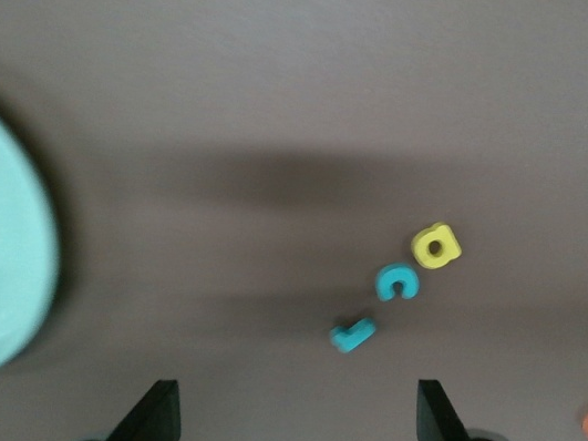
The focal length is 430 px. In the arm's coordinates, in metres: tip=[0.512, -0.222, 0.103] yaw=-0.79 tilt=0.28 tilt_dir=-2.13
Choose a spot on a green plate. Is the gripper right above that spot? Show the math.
Green plate: pixel (1, 257)
Spot straight below the gripper: (297, 270)
Gap right in the picture ≈ -0.167 m
Gap up in the picture ≈ 0.019 m
Picture right, in the arm's axes = (cos(yaw), sin(yaw)) = (cos(-0.79), sin(-0.79)) = (0.704, -0.710)
Picture up, in the arm's axes = (-sin(yaw), cos(yaw)) = (0.710, 0.704)
Move = gap right · picture right + gap up · picture up = -0.167 · (0.704, -0.710) + 0.019 · (0.710, 0.704) = (-0.104, 0.132) m
Goal = tip + move = (0.512, -0.222) + (-0.104, 0.132) = (0.408, -0.090) m
Length of the move = √((-0.104)² + 0.132²) = 0.168 m
Lined up (within 0.02 m)? 0.168 ≥ 0.02, so no
